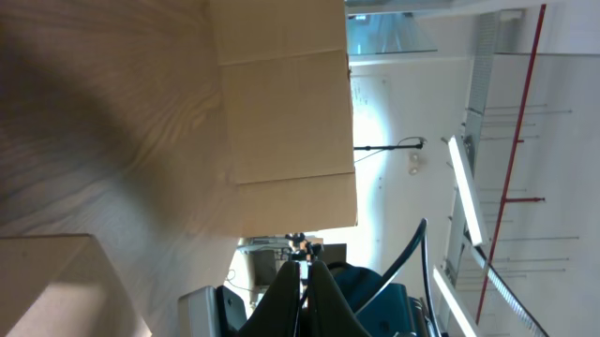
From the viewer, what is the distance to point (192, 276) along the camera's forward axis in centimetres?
64.3

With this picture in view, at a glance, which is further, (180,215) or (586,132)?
(586,132)

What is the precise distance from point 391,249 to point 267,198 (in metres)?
3.710

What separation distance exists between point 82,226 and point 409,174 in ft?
12.944

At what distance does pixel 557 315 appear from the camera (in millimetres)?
3621

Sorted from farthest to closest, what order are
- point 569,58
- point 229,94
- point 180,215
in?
point 569,58 → point 229,94 → point 180,215

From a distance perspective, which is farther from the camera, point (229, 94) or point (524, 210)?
point (524, 210)

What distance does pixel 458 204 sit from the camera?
396.0 cm

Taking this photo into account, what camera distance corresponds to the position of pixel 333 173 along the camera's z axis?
1.001 metres

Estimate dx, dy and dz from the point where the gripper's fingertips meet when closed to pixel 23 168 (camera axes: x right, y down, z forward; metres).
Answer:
(-0.255, -0.034, 0.181)

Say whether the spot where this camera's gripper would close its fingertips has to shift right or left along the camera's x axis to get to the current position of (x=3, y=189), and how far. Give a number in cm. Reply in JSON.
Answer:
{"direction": "left", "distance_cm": 25.5}

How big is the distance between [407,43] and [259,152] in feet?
10.070

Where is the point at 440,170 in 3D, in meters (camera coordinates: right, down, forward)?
(1.759, 0.026, 3.885)

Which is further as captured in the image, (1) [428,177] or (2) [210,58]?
(1) [428,177]

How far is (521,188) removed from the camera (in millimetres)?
3346

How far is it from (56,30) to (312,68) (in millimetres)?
648

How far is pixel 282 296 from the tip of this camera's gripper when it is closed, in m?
0.025

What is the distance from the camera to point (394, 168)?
393.1cm

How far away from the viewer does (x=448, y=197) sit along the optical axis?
4002 millimetres

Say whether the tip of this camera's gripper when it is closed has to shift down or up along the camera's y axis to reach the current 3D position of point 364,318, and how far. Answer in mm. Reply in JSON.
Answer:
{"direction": "down", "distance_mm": 70}

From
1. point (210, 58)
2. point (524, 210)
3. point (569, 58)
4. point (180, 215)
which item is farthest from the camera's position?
point (524, 210)

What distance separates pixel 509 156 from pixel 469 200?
0.675 metres

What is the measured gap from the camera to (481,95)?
3285 millimetres

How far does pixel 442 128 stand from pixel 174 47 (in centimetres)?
365.6

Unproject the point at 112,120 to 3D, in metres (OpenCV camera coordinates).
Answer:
(-0.254, -0.065, 0.404)

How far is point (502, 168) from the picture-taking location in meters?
3.344

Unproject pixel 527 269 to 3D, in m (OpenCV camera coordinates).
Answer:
(2.679, 1.198, 3.592)
